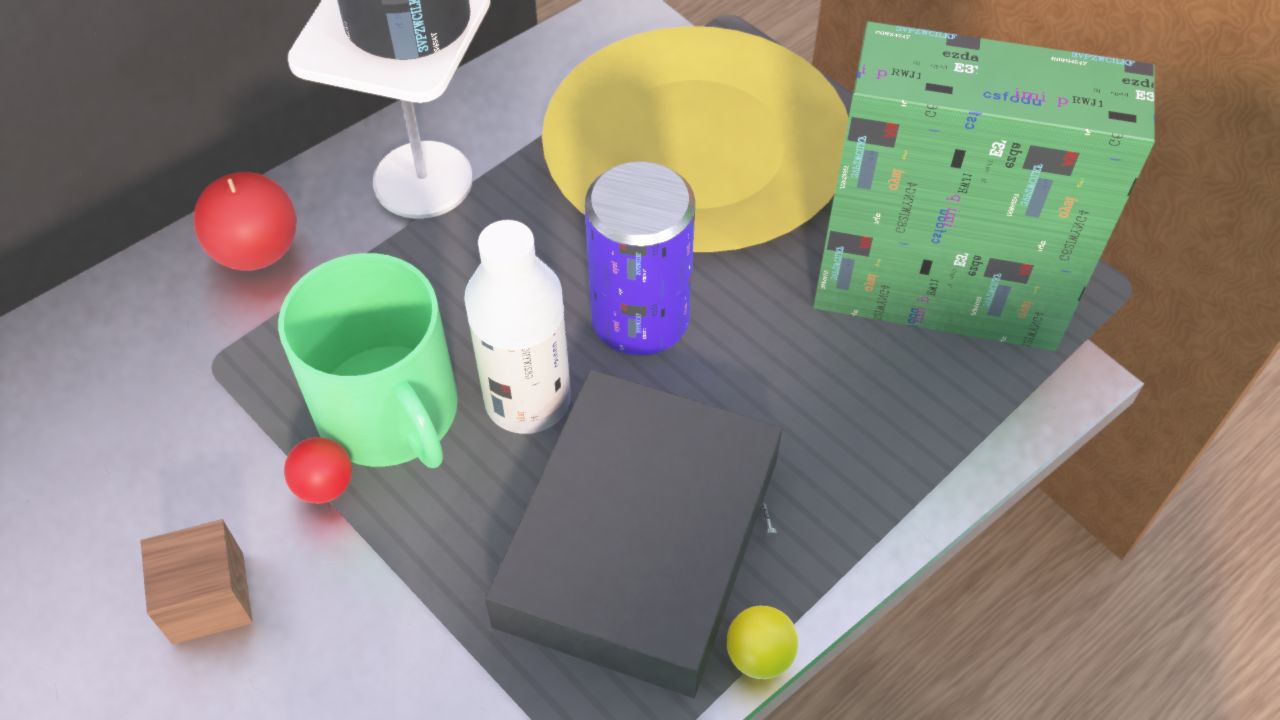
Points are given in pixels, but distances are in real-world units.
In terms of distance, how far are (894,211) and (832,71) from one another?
0.627 metres

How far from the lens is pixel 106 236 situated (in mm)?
1089

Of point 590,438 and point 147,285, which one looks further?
point 147,285

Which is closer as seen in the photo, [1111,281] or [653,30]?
[1111,281]

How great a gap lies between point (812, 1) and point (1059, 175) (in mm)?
1307

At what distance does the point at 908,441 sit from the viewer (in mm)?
804

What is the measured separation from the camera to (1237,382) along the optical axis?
1.132 m

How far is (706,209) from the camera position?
0.906m

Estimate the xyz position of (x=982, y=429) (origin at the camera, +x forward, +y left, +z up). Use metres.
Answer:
(0.809, -0.217, -0.044)

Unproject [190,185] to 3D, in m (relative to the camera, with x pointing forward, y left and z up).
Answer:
(1.113, 0.392, 0.152)

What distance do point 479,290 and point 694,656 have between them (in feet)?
0.762

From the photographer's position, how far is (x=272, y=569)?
758 mm

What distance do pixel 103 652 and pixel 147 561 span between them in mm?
66

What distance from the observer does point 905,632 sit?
137.3cm

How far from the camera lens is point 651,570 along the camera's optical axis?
70.8 centimetres

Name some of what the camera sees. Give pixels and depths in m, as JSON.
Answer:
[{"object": "cube", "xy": [195, 582], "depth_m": 0.704}, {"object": "bottle", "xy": [518, 331], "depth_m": 0.717}]

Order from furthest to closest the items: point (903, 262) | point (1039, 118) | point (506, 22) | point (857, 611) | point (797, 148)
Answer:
point (506, 22)
point (797, 148)
point (903, 262)
point (857, 611)
point (1039, 118)

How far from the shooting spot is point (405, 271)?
764 mm
